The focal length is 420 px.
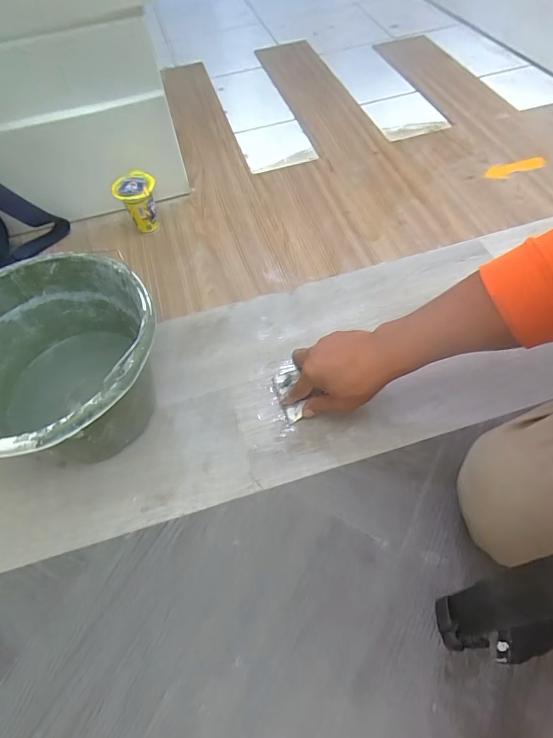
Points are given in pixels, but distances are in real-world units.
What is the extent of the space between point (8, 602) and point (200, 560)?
209mm

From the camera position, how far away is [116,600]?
0.446m

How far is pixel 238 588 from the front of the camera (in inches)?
17.58

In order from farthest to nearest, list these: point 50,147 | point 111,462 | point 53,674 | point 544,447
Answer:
point 50,147
point 111,462
point 53,674
point 544,447

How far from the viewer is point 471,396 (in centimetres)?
55.1

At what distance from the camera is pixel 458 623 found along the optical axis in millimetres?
338

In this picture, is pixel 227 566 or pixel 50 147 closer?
pixel 227 566

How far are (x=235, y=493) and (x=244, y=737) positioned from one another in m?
0.222

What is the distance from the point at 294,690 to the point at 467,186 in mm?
815

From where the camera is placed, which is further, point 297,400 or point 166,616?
point 297,400

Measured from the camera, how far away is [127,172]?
72.1 centimetres

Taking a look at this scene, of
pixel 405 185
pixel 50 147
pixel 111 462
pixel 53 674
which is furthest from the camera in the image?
pixel 405 185

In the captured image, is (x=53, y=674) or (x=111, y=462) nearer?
(x=53, y=674)

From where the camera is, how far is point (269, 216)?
0.769 metres

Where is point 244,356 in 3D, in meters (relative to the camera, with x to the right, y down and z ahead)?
(-0.046, -0.018, 0.603)

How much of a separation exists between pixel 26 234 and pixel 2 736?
0.733 metres

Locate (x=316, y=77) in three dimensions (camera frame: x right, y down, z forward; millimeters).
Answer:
(95, -686, 985)

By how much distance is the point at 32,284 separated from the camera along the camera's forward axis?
507 millimetres

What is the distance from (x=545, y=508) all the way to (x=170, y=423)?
16.70 inches

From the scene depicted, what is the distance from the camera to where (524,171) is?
77.6cm

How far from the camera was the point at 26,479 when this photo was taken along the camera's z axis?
51.8 cm

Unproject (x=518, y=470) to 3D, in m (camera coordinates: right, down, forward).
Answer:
(0.210, 0.088, 0.363)

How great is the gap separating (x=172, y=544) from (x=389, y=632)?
0.808 ft
